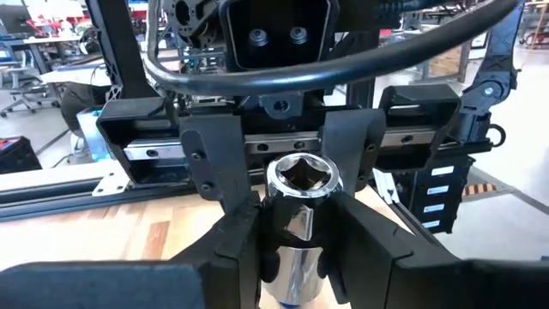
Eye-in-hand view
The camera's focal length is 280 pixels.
foreground pick, the point at (70, 227) vs the point at (483, 228)	The point at (70, 227)
further back: the chrome socket at (299, 202) or the point at (63, 33)	The point at (63, 33)
the point at (42, 45) z distance from camera	414 centimetres
depth reading for the point at (498, 63)	45 centimetres
